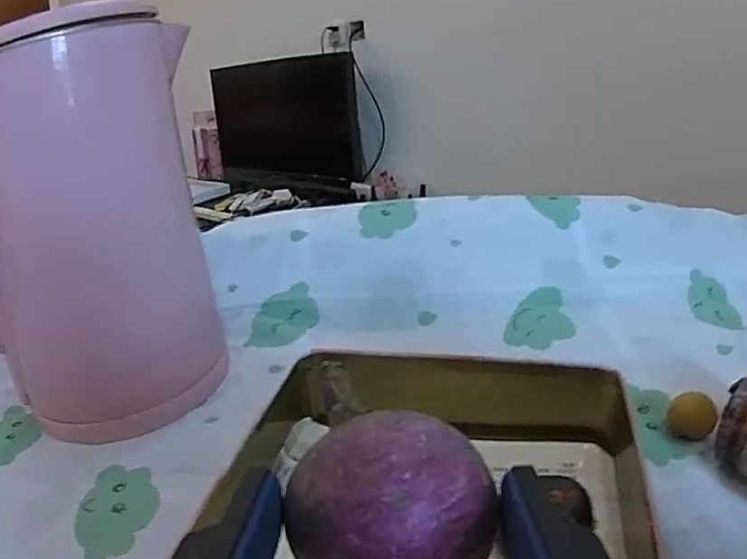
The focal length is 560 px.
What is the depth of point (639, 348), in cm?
33.3
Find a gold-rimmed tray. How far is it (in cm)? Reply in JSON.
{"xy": [623, 436], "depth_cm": 21.0}
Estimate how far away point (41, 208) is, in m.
0.225
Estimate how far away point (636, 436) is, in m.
0.191
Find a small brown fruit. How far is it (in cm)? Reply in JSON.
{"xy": [691, 415], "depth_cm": 25.0}
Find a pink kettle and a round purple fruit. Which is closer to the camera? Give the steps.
Pink kettle: at (79, 227), depth: about 23.6 cm
Round purple fruit: at (390, 509), depth: about 10.2 cm
Depths: 10.2 < 23.6
Closer: round purple fruit
